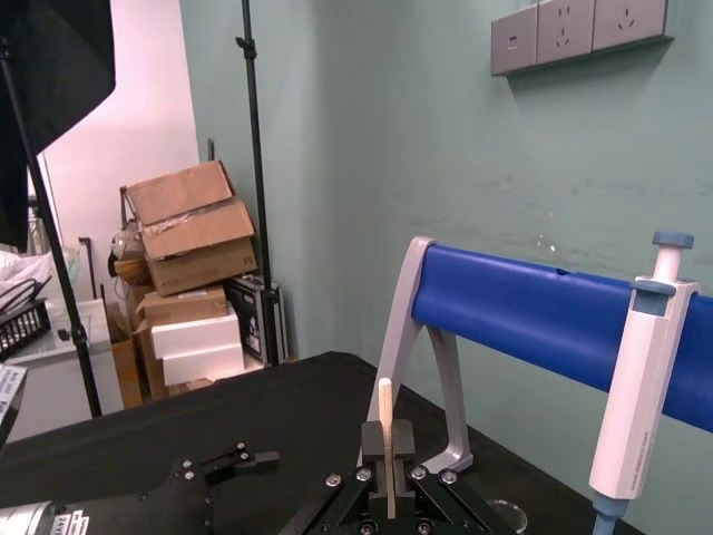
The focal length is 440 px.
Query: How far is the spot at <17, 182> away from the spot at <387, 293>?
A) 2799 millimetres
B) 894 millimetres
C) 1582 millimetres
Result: B
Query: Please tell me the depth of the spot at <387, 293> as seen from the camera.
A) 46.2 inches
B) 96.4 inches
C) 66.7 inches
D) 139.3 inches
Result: A
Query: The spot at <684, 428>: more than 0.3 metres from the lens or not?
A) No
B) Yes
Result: B
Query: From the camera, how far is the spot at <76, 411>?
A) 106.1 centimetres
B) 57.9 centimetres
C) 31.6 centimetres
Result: A
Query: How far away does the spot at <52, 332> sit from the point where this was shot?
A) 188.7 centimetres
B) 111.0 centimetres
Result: B
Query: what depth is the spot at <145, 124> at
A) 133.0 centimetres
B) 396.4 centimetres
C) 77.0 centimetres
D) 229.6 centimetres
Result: D
